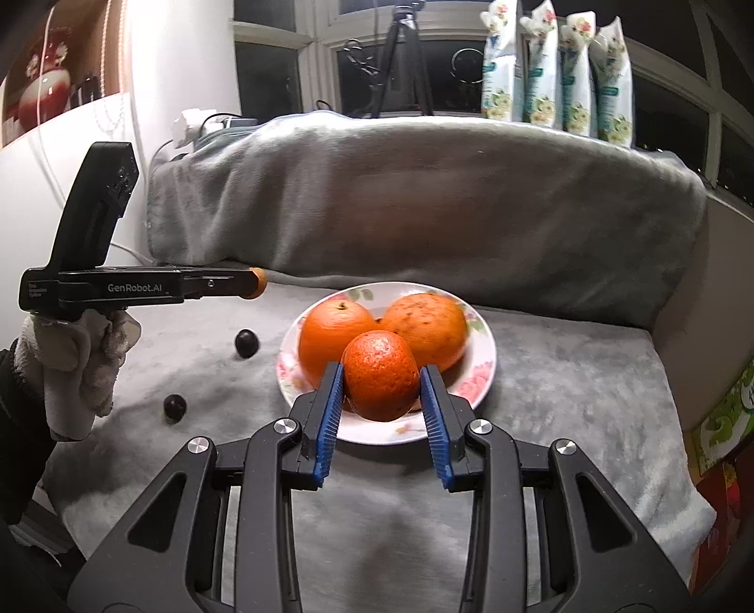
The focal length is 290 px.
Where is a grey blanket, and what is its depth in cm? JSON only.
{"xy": [383, 539], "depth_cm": 12.9}
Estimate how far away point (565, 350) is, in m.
0.238
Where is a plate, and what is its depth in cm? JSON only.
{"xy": [470, 379], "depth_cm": 20.5}
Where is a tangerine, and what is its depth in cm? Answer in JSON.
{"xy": [333, 322], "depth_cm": 18.8}
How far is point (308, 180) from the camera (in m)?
0.292
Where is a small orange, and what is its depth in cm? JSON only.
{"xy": [381, 371], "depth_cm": 11.4}
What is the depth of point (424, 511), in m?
0.143
